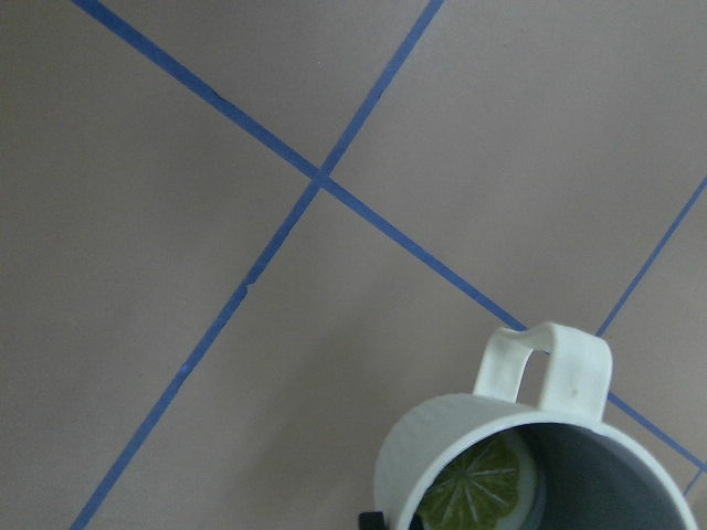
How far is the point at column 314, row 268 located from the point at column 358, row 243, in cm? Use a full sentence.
The distance from the point at column 314, row 268 to the point at column 358, row 243 is 4.4 centimeters.
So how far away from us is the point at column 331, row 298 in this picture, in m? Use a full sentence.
Seen from the camera, the point at column 331, row 298 lies at a depth of 0.441 meters.
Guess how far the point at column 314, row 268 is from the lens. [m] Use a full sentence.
In this image, the depth of the point at column 314, row 268 is roughly 0.426 meters.
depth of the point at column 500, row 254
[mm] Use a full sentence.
Seen from the camera, the point at column 500, row 254 lies at a depth of 503 millimeters.
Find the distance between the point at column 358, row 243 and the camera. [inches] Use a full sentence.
The camera is separated from the point at column 358, row 243 by 17.2 inches.
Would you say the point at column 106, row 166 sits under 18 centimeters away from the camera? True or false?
false
